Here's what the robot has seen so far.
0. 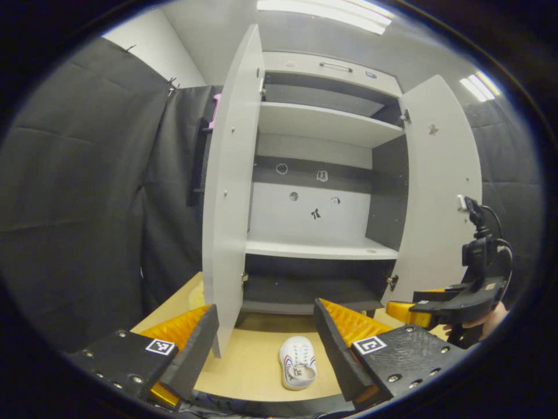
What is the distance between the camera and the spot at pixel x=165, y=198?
753 millimeters.
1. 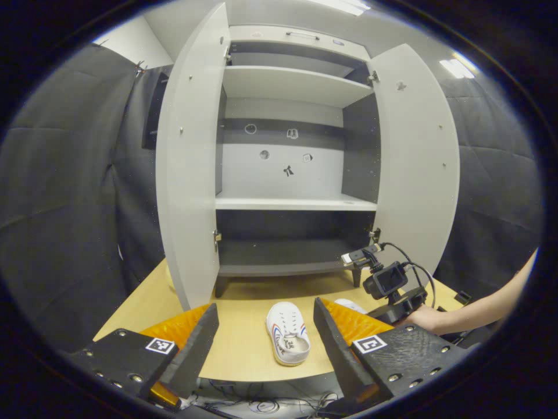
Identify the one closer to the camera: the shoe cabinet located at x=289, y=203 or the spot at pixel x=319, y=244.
The shoe cabinet located at x=289, y=203.
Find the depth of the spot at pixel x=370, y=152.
538 millimeters.
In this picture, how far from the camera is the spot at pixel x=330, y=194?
753 millimeters.
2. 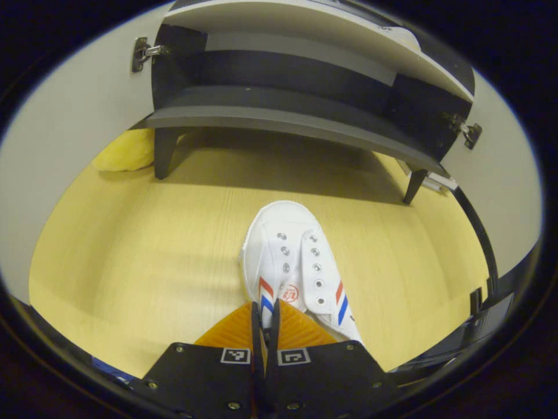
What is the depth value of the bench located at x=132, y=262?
165 millimeters.
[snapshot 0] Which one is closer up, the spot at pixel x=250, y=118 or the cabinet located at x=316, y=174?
The spot at pixel x=250, y=118.
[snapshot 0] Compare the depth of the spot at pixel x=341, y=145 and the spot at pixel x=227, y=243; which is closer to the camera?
The spot at pixel x=227, y=243.
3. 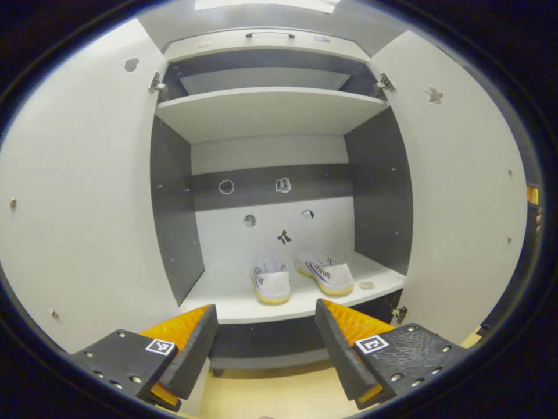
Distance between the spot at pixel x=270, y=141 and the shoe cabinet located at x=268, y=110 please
173 millimeters.
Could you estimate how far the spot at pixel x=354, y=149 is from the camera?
529 millimeters.
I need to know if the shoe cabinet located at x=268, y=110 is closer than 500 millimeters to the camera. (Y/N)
Y.
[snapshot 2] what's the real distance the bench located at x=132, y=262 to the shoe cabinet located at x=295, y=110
303 millimeters.
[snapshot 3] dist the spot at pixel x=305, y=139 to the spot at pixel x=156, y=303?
613 millimeters.
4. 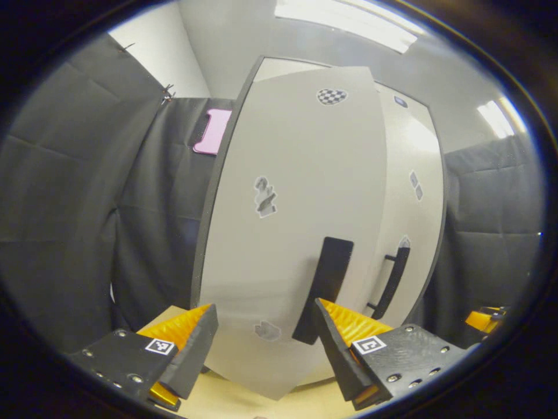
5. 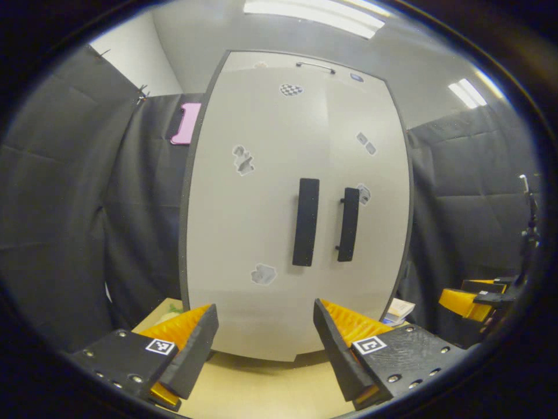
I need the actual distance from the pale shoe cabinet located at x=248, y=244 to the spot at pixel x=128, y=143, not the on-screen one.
1092 millimeters.
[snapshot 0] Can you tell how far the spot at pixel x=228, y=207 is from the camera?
258 millimeters.
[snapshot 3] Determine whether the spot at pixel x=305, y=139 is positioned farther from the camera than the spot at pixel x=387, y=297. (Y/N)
Y.
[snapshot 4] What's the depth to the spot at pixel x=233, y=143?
317 millimeters.
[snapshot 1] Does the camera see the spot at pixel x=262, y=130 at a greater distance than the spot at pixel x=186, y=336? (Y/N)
Y.
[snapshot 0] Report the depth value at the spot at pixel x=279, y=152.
685 millimeters.
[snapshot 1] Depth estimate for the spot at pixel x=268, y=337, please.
370 millimeters.
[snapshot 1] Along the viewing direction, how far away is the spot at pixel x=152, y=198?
684 millimeters.
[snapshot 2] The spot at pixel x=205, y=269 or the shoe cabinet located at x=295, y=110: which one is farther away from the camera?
The shoe cabinet located at x=295, y=110.
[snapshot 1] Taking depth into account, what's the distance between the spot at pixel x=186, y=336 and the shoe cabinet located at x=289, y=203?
421 millimeters.
